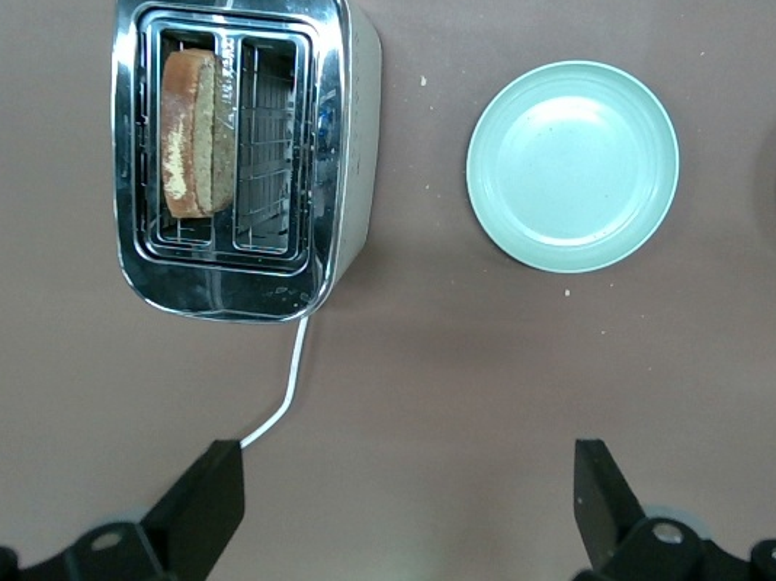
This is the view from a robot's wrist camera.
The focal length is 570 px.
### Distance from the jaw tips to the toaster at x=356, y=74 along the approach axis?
9.4 inches

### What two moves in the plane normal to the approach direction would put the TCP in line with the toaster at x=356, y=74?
2.1 inches to the left, then 6.1 inches up

